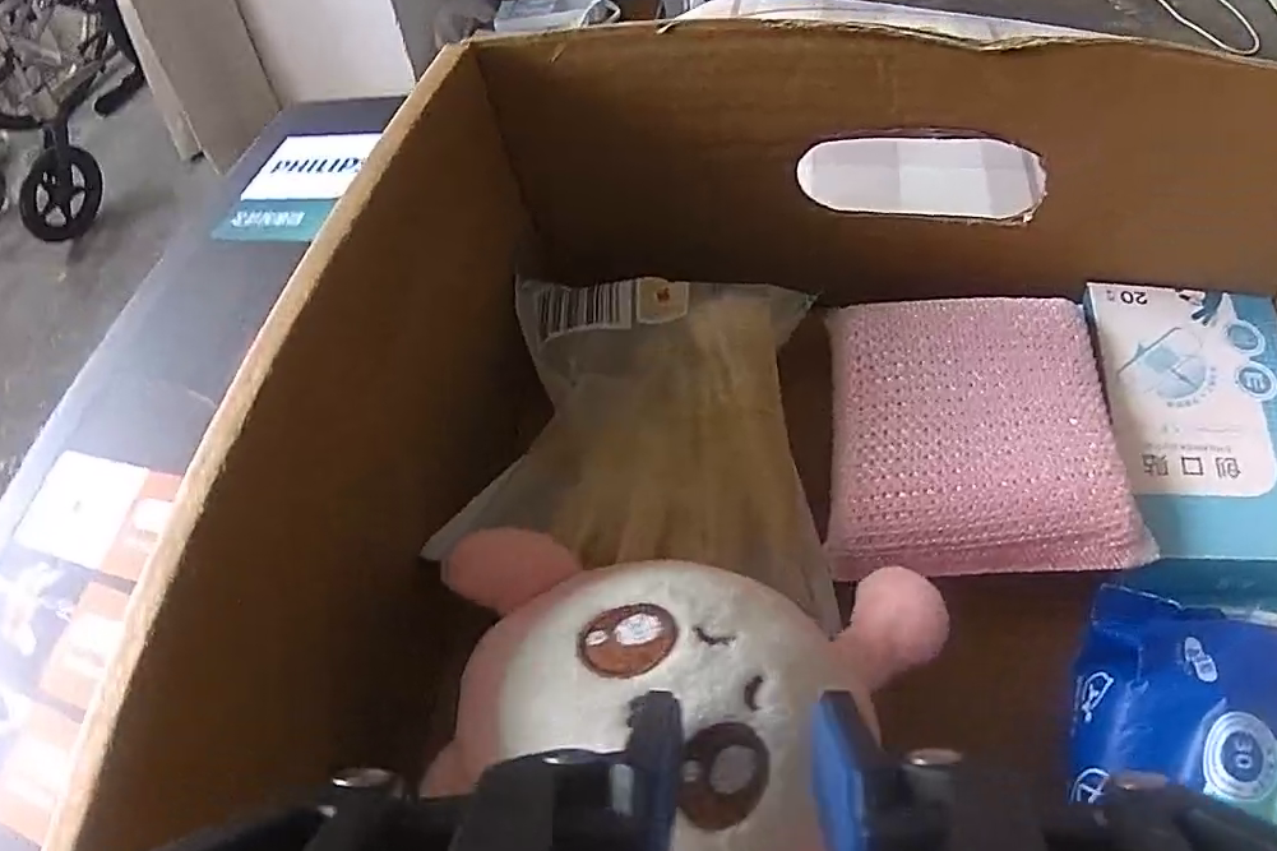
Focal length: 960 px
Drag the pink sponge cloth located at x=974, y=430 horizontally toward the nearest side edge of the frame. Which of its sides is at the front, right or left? Right.
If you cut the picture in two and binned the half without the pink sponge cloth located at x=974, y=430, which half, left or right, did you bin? Left.
